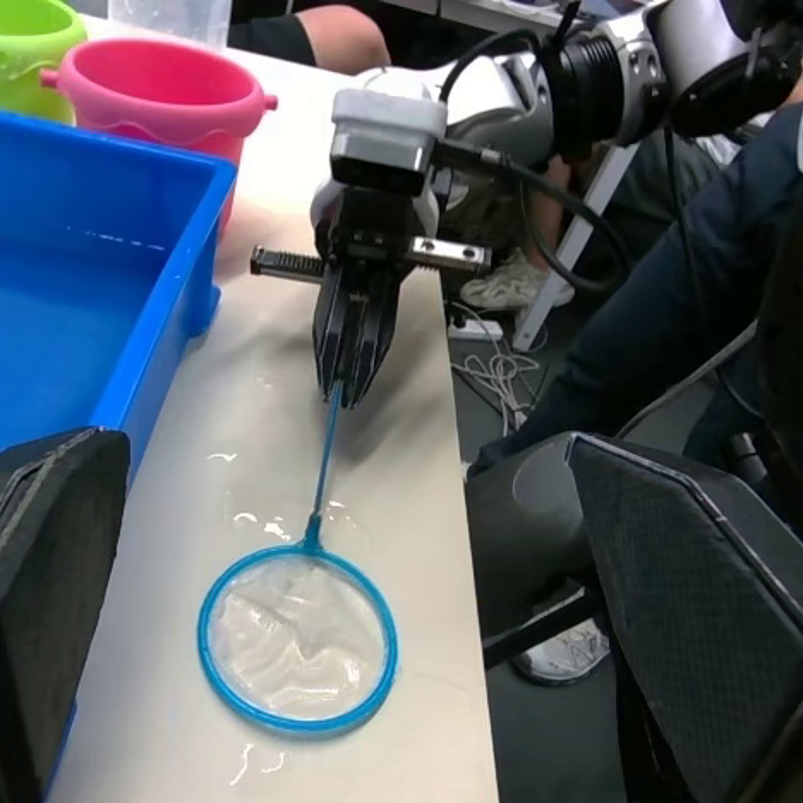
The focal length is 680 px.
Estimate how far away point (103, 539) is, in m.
0.087
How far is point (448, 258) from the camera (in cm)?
32.2
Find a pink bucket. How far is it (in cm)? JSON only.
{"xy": [127, 98], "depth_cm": 34.0}
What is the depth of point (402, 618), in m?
0.262
